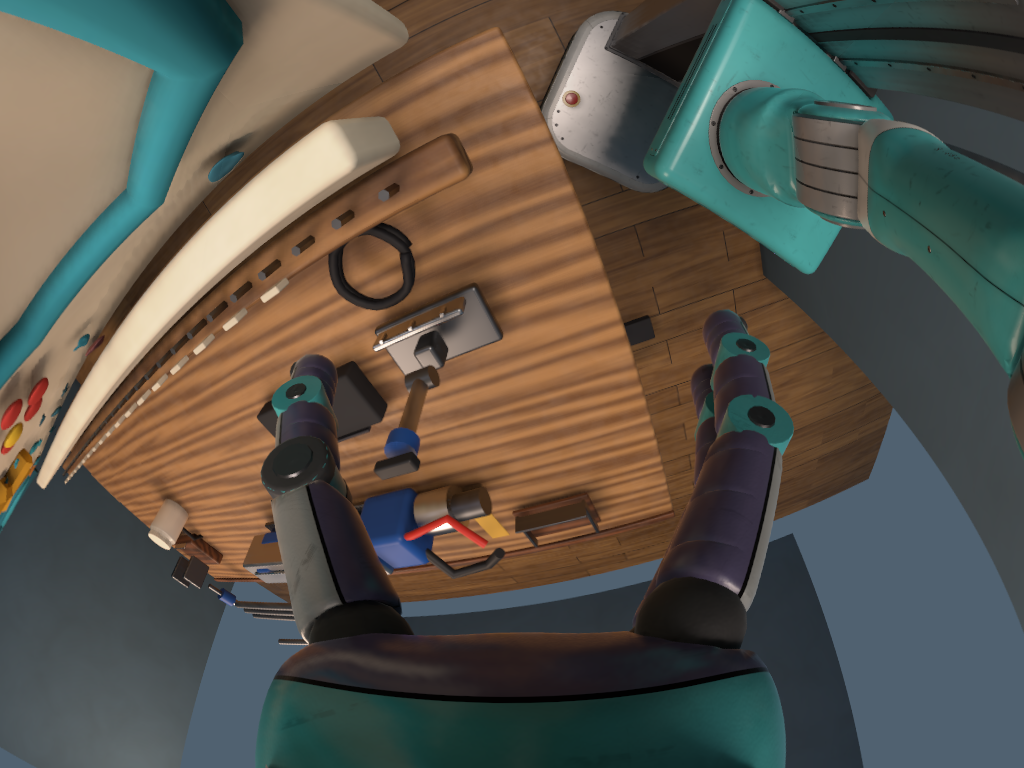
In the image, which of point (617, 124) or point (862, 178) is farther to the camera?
point (617, 124)

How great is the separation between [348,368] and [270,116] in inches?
21.59

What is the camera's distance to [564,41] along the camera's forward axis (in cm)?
93.3

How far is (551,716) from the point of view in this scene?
0.094ft

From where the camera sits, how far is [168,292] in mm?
384

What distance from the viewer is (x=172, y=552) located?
2.24 meters

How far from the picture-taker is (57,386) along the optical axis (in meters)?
0.48

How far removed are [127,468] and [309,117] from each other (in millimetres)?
1610

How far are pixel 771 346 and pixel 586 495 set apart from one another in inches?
48.65

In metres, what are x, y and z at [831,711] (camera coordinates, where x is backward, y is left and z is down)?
(-1.481, -2.190, 2.245)

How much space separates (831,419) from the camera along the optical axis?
187.8 cm

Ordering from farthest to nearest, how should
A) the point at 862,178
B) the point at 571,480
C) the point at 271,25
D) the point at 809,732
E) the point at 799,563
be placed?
the point at 799,563
the point at 809,732
the point at 571,480
the point at 862,178
the point at 271,25

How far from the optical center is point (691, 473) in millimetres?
2130

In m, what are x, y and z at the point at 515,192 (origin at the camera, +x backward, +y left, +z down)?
(-0.606, -0.006, -0.310)

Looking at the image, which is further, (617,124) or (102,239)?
(617,124)

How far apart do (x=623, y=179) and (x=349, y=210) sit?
80.6 centimetres

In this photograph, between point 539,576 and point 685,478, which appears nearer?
point 685,478

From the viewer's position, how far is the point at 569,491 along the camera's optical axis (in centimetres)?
106.8

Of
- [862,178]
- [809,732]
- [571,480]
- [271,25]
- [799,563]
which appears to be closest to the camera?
[271,25]

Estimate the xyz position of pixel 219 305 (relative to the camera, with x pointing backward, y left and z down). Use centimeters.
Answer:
(-57.1, 51.1, -13.7)

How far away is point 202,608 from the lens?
7.455 feet

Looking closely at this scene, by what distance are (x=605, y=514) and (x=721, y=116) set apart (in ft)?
3.45

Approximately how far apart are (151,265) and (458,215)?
182.8 cm
